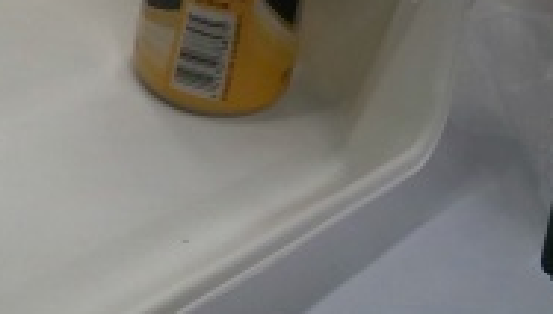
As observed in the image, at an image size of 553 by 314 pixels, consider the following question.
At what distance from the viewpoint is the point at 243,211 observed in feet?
0.66

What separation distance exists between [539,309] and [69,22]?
200mm

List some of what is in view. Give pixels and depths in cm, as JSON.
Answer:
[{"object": "bin floor", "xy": [42, 152], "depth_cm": 20.0}]

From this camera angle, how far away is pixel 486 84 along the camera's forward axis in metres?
0.27

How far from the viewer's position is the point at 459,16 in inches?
7.41

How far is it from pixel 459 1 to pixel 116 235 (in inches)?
4.60

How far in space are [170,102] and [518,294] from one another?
0.421 feet

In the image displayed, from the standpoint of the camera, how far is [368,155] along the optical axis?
220mm

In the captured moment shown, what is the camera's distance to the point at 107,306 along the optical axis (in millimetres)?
165

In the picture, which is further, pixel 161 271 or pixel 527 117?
pixel 527 117

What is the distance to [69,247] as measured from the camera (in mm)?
175

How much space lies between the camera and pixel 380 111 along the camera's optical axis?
0.707 feet

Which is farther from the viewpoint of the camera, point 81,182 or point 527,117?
point 527,117

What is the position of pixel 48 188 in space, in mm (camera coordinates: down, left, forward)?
(10, 70, 189)

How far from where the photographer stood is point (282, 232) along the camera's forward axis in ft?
0.51

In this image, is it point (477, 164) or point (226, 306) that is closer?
point (226, 306)

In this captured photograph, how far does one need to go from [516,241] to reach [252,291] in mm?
91

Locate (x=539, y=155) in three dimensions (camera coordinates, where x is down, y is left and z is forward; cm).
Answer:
(-0.1, -9.5, 25.2)
